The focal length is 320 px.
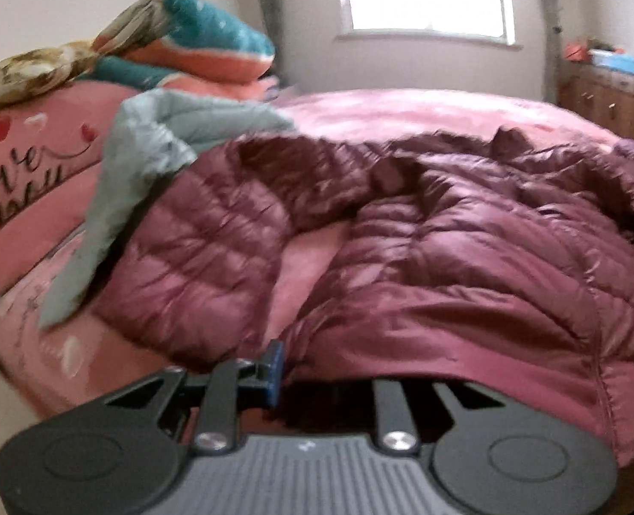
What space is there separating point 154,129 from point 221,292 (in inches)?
6.39

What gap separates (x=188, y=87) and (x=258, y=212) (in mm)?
634

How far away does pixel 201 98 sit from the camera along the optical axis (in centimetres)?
36.4

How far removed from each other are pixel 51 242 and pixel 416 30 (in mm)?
2592

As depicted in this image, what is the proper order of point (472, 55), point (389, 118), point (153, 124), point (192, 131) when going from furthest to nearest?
point (472, 55), point (389, 118), point (192, 131), point (153, 124)

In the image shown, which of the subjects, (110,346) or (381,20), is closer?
(110,346)

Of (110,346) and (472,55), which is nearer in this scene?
(110,346)

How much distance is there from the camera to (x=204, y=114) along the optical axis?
363 mm

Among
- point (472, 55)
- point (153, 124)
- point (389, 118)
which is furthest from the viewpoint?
point (472, 55)

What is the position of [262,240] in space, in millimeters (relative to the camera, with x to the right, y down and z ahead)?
(-48, -15, 284)

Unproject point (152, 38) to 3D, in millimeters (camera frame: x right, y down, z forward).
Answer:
(-427, -593, 629)

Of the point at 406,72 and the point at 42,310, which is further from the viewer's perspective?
the point at 406,72

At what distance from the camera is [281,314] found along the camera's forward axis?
255mm

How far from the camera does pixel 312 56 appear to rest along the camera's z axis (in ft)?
7.38

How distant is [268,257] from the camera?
277 millimetres

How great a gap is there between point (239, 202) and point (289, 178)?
0.388 ft

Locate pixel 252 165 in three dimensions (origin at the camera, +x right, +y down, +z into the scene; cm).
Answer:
(-7.4, -10.7, 35.7)

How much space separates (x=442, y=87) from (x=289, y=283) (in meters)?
2.50

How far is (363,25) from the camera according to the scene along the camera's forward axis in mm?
2078

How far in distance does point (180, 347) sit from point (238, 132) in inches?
12.28

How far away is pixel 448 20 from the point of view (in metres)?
1.87

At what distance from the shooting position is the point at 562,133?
647 millimetres

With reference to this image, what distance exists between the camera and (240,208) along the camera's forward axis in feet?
0.98
